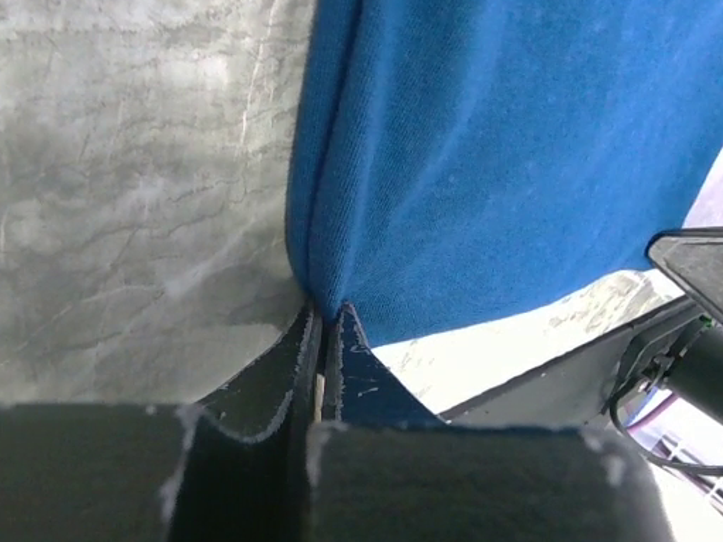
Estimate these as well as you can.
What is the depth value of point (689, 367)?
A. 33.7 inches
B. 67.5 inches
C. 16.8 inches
C. 16.8 inches

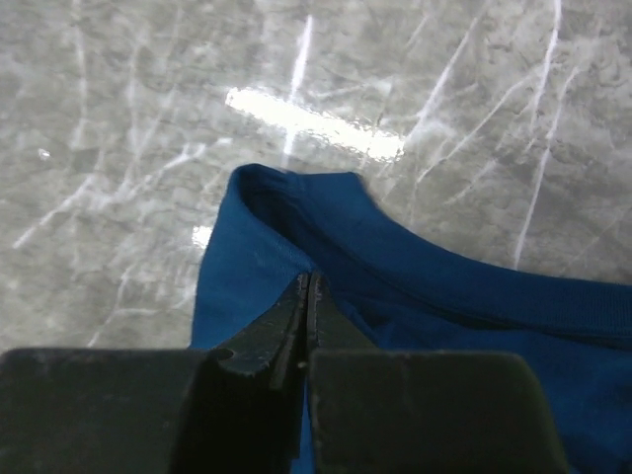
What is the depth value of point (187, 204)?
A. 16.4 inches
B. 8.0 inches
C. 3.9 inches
B. 8.0 inches

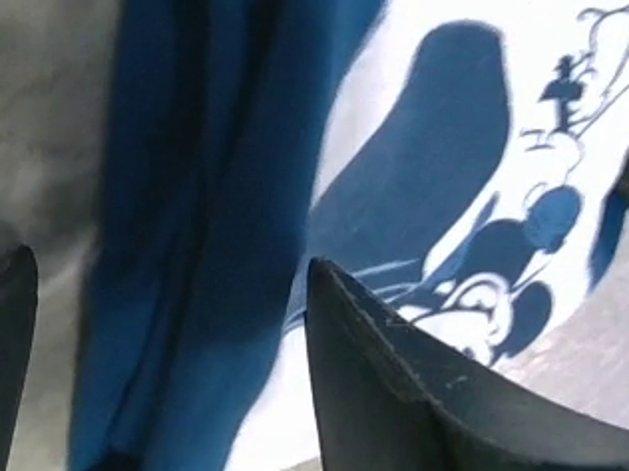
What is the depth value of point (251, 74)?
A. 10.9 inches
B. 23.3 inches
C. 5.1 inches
C. 5.1 inches

